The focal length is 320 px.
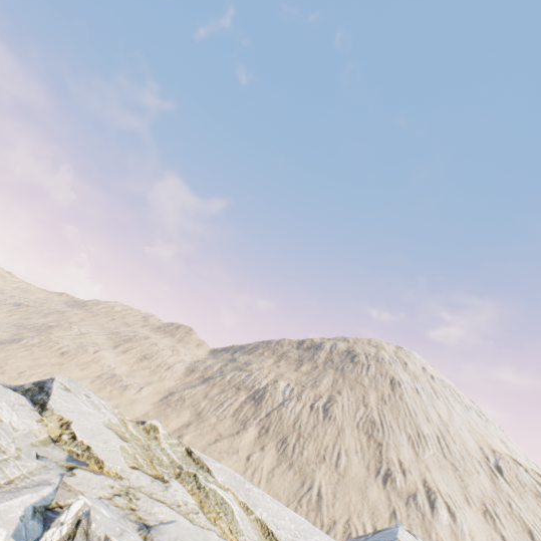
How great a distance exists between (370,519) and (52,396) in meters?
43.0

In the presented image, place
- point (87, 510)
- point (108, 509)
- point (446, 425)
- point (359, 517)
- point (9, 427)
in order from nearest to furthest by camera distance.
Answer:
point (87, 510), point (108, 509), point (9, 427), point (359, 517), point (446, 425)

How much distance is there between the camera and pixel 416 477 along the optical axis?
49627 mm

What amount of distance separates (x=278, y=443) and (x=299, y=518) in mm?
37630

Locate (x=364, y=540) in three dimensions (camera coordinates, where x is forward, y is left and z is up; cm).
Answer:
(2400, -679, -1986)

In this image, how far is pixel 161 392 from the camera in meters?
66.0

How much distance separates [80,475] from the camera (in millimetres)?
11503

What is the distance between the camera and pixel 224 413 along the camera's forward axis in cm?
5909

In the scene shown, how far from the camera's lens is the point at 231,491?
16.0m

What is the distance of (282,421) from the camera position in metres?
57.8

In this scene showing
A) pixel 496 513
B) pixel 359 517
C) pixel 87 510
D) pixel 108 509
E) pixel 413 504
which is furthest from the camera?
pixel 496 513

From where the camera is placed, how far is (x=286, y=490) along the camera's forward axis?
4312cm

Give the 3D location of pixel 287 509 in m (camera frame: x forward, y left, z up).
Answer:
(17.83, -0.87, -13.24)

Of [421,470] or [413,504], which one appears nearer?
[413,504]

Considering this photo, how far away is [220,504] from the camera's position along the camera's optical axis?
1500 centimetres

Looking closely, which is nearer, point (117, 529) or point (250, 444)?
point (117, 529)

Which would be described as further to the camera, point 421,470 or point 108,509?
point 421,470

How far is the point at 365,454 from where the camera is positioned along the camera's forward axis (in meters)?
52.7

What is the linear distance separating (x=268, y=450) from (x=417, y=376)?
4796 cm

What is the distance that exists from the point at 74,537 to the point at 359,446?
56.0 m

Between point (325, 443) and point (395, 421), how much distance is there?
1723cm

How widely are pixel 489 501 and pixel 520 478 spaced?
1265 cm

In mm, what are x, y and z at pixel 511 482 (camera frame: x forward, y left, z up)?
(55929, -39877, -35593)
